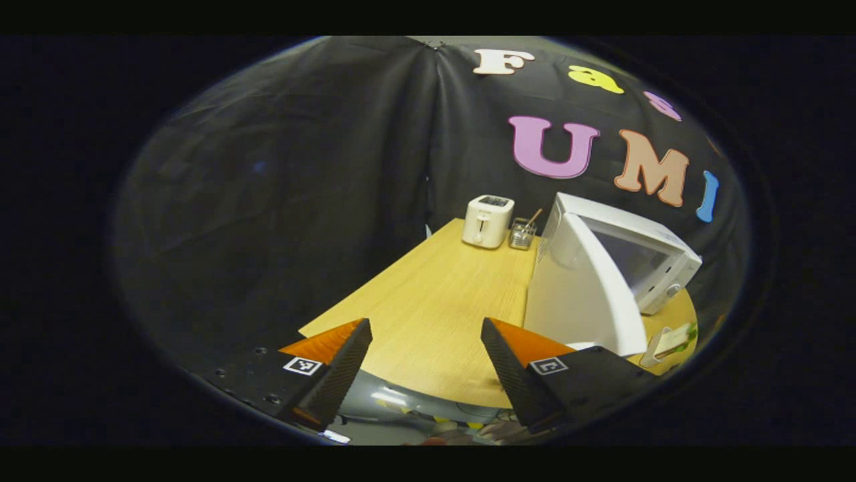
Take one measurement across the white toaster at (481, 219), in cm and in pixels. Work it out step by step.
Physical size ≈ 13.1 cm
Endpoints: (465, 216), (507, 226)
Size in pixels = √((507 - 465)² + (226 - 216)²) = 43 px
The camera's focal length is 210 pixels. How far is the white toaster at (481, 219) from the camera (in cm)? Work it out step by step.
Depth = focal length × physical size / size in pixels = 210 × 13.1 / 43 = 64.0 cm
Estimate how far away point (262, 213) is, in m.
0.383
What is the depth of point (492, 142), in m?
0.679
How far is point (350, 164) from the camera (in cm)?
53.7
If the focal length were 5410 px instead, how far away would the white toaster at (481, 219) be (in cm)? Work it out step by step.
Depth = focal length × physical size / size in pixels = 5410 × 13.1 / 43 = 1648.2 cm
